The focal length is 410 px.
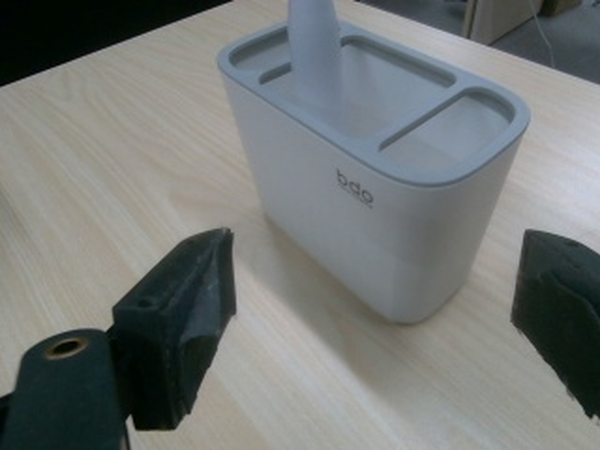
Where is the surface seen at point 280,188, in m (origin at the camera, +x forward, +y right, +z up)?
(0.231, -0.010, 0.021)

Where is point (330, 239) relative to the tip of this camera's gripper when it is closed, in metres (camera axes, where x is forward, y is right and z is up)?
(0.103, -0.002, -0.001)

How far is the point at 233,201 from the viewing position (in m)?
0.302

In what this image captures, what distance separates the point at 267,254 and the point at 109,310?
0.099m

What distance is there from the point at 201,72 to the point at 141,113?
0.263ft

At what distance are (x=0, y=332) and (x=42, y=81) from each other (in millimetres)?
299

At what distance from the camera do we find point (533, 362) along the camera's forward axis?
8.03 inches

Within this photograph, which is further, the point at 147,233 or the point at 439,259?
the point at 147,233

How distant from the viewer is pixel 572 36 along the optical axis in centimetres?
170.7

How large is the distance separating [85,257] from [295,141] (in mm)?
183

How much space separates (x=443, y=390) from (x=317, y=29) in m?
0.182

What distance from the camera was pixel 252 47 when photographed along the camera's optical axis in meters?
0.221

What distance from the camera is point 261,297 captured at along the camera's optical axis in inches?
9.78

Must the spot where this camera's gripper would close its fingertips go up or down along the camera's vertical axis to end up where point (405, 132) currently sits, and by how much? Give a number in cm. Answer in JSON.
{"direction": "up", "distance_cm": 4.3}

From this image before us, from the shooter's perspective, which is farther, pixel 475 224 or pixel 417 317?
pixel 417 317

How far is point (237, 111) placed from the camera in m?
0.215

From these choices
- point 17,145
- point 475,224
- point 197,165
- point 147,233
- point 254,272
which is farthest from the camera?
point 17,145

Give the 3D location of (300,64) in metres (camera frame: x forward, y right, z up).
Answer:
(0.182, 0.001, 0.072)

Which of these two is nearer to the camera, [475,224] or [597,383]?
[597,383]

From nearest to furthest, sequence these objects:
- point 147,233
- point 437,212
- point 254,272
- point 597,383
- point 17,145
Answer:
point 597,383 → point 437,212 → point 254,272 → point 147,233 → point 17,145

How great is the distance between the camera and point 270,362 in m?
0.222

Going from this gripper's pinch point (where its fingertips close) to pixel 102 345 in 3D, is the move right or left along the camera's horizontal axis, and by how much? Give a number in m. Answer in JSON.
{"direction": "left", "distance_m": 0.049}

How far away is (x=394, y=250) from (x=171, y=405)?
0.396 ft

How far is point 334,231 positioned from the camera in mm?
204

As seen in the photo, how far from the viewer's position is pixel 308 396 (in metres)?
0.208

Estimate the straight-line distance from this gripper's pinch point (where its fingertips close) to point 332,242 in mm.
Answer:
104

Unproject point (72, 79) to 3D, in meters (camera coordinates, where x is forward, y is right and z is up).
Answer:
(0.439, -0.233, 0.150)
